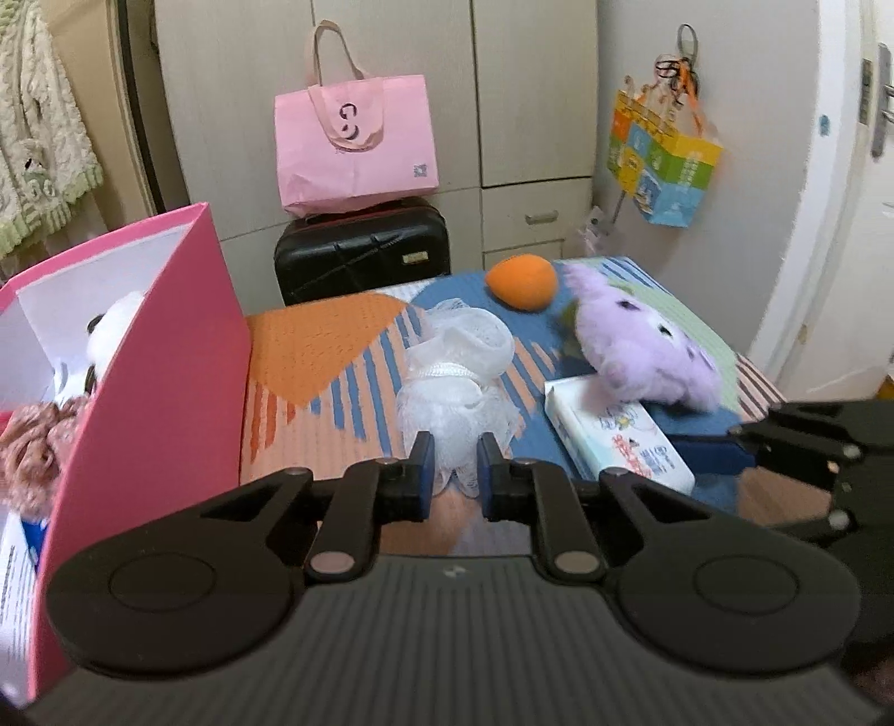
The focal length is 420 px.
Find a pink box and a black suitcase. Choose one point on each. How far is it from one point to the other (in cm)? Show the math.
Pink box: pixel (161, 380), depth ≈ 13.0 cm
Black suitcase: pixel (362, 251), depth ≈ 76.4 cm
Offset in the image plane ≈ 19.9 cm
Depth offset = 76.4 - 13.0 = 63.4 cm
Distance = √(offset in the image plane² + depth offset²) = √(19.9² + 63.4²) = 66.4 cm
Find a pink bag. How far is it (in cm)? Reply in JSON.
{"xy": [357, 144], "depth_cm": 73.6}
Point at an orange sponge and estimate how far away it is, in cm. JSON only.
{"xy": [523, 282], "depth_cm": 28.6}
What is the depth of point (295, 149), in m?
0.71
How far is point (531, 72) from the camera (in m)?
0.84
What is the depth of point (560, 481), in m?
0.09
